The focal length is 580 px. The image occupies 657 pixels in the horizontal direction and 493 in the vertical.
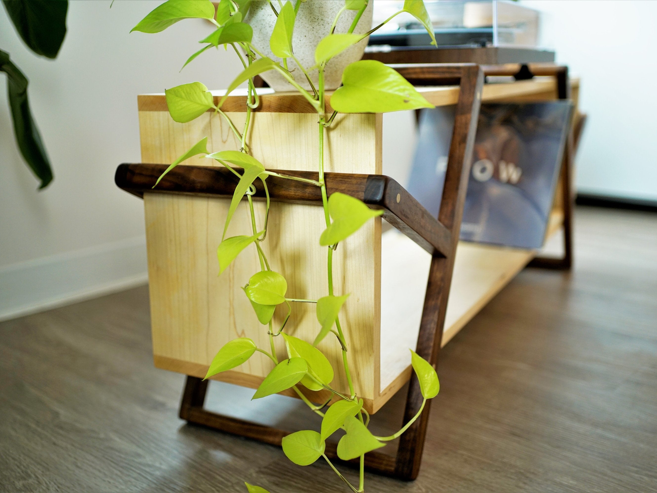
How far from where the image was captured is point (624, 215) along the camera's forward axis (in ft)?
7.62

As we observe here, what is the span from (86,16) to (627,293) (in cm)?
155

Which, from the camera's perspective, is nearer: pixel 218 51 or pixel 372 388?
pixel 372 388

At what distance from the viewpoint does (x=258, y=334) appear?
2.52ft

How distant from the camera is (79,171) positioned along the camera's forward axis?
5.05 feet

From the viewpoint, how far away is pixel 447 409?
3.19 feet

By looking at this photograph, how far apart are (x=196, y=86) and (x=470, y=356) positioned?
79 cm

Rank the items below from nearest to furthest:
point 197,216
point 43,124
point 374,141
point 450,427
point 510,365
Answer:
point 374,141, point 197,216, point 450,427, point 510,365, point 43,124

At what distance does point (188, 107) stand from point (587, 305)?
1154 mm

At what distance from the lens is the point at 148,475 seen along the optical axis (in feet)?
2.64

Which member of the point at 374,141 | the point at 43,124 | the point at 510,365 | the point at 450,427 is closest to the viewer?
the point at 374,141

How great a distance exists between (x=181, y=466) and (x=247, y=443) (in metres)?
0.10

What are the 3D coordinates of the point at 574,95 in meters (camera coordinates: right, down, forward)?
(0.75, -0.46, 1.78)

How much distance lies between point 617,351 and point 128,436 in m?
0.95

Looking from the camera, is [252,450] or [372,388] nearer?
[372,388]

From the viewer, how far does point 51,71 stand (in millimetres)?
1439

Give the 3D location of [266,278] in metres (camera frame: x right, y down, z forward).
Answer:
(-0.07, 0.04, 0.67)

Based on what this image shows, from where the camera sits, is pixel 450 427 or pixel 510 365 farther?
pixel 510 365

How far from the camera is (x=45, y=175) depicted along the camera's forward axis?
1.30 meters

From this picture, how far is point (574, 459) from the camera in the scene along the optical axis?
32.6 inches

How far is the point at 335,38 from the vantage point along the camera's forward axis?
0.56m

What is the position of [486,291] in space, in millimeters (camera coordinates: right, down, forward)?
(310, 89, 1136)

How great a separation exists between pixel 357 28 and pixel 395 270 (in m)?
0.59
